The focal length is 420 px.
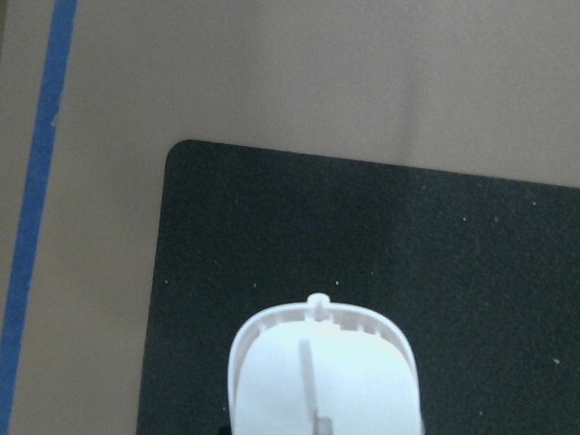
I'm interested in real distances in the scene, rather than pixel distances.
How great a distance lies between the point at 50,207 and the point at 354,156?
5.42 inches

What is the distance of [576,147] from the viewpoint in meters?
0.188

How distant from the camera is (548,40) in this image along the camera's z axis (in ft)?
0.608

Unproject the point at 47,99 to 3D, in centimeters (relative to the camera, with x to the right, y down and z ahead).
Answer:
(-10.7, -5.3, 18.5)

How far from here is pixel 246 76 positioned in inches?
7.29

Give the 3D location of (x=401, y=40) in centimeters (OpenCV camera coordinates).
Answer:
(4.9, -7.9, 18.5)

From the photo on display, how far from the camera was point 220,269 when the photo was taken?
18.9cm

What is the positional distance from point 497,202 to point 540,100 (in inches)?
1.94

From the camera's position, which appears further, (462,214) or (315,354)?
(462,214)

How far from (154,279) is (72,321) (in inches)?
1.67

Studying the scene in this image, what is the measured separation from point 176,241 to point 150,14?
3.94 inches

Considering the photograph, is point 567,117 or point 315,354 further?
point 567,117

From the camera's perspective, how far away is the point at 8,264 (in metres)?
0.188

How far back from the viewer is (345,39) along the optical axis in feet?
0.605

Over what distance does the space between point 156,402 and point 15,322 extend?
2.89 inches

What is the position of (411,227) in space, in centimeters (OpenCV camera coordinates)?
(5.4, 0.4, 18.8)

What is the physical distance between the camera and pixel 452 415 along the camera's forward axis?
0.193m

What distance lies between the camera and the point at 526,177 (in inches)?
7.43

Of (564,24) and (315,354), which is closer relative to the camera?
(315,354)

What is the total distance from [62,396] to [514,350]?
20.8cm

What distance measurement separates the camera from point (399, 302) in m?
0.190
